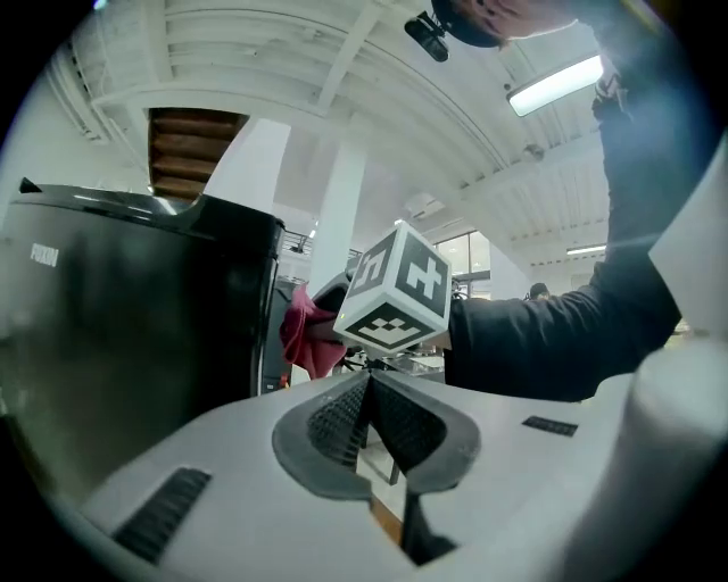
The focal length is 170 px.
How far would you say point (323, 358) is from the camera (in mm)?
245

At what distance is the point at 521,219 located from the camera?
7.217ft

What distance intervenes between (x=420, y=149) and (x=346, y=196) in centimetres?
120.9

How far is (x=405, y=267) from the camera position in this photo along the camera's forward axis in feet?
0.39

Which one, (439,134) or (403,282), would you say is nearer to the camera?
(403,282)

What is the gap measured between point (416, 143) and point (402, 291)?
210.3cm

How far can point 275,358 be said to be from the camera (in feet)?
3.94

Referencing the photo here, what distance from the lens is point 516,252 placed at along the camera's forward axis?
2.89 metres

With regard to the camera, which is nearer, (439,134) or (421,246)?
(421,246)

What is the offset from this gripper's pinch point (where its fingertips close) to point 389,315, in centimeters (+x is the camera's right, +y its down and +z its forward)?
(0.8, -3.2, 1.1)

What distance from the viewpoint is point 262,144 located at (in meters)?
1.36

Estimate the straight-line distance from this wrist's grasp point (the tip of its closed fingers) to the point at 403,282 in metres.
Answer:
0.06

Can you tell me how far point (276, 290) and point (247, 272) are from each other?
1312mm

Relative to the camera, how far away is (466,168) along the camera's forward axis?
1.64 metres

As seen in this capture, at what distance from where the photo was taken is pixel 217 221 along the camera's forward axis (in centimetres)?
9.1

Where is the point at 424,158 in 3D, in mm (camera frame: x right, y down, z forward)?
(639, -1423, 1609)

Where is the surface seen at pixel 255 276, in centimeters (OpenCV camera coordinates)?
(-8.1, -0.6, 11.1)

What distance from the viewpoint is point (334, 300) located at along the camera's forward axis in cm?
27.7

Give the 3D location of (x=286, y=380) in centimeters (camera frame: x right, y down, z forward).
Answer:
(-65.4, 76.2, 120.2)

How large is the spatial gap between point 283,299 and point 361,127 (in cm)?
165.0

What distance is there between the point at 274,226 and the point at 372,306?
94mm

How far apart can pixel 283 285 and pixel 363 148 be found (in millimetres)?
1318

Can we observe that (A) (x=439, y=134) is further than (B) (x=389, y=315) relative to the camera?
Yes
